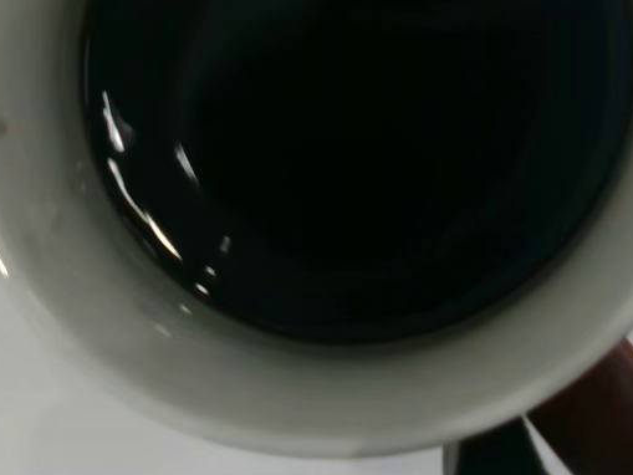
What depth does the camera see point (46, 384) at?
A) 10 centimeters B) 20 centimeters
-> B) 20 centimeters
I'd like the distance from the camera to point (435, 463).
A) 39 centimeters B) 19 centimeters
-> B) 19 centimeters
Point (78, 466) — depth?
A) 20 centimeters B) 9 centimeters C) 31 centimeters D) 13 centimeters
-> A) 20 centimeters
Could you estimate how far point (34, 381) is from the camera?
A) 7 centimeters B) 20 centimeters C) 4 centimeters D) 12 centimeters
-> B) 20 centimeters
Estimate how far from the lens point (83, 445) is.
A) 20 centimeters B) 37 centimeters C) 131 centimeters D) 70 centimeters
-> A) 20 centimeters
How far does point (39, 427) lie from the point of view of this shot?
A) 20 centimeters B) 39 centimeters C) 10 centimeters
-> A) 20 centimeters
Estimate the distance between the camera and point (225, 455).
A) 9 centimeters B) 4 centimeters C) 43 centimeters D) 20 centimeters
-> D) 20 centimeters
